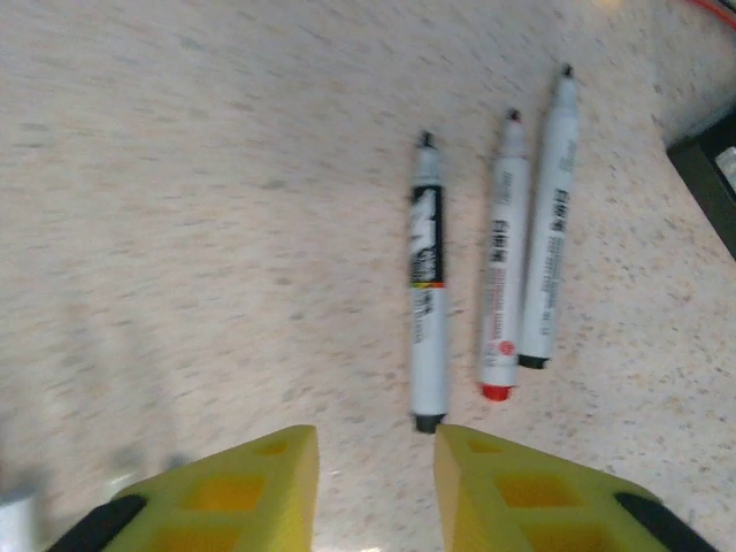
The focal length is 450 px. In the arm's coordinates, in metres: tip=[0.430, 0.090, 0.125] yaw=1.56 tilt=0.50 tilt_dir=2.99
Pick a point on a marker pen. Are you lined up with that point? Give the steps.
Marker pen: at (560, 131)
Going straight down, the gripper lands at: (357, 364)
Gap right in the image ≈ 0.096 m
Gap up in the image ≈ 0.107 m
Image right, in the arm's axes = (cos(yaw), sin(yaw)) = (cos(1.56), sin(1.56)) = (0.011, 1.000)
Image up, in the arm's axes = (-sin(yaw), cos(yaw)) = (-1.000, 0.011)
Move = gap right * image right + gap up * image up = 0.096 * (0.011, 1.000) + 0.107 * (-1.000, 0.011) = (-0.106, 0.097) m
Target = tip + move = (0.430, 0.090) + (-0.106, 0.097) = (0.324, 0.187) m
Distance to move = sqrt((-0.106)^2 + 0.097^2) = 0.144 m
Lined up (within 0.02 m)? 0.144 >= 0.02, so no
